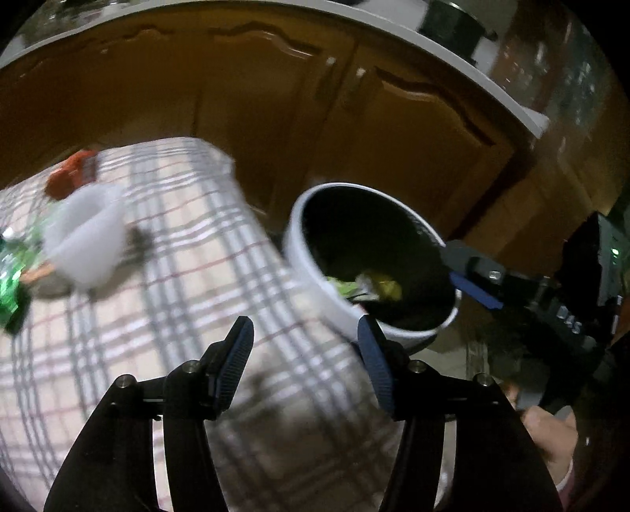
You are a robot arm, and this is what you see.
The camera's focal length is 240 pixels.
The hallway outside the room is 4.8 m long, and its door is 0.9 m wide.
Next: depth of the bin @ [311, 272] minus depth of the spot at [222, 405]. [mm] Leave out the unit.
116
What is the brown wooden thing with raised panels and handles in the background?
It is a row of kitchen cupboards under a counter.
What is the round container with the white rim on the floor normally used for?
It is normally used for holding rubbish until it is thrown out.
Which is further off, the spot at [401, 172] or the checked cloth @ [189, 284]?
spot at [401, 172]
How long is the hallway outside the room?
4.8 m
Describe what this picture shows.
A gripper's two dark fingers reach over a table with a checked cloth and some items on it, with a bin, another robot arm and brown wooden cupboards beyond.
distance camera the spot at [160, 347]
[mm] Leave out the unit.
138
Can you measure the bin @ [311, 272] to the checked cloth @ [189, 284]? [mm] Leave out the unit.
97
